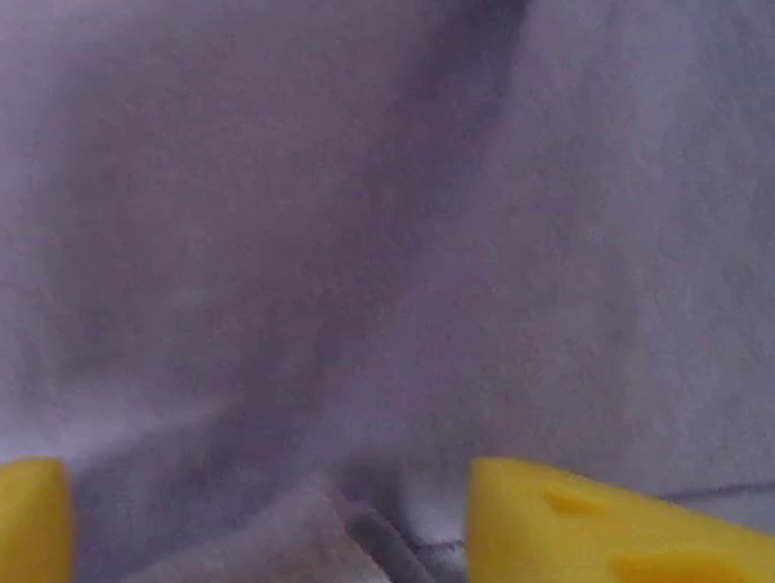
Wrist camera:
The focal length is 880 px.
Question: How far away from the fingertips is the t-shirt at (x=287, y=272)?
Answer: approximately 3.2 centimetres

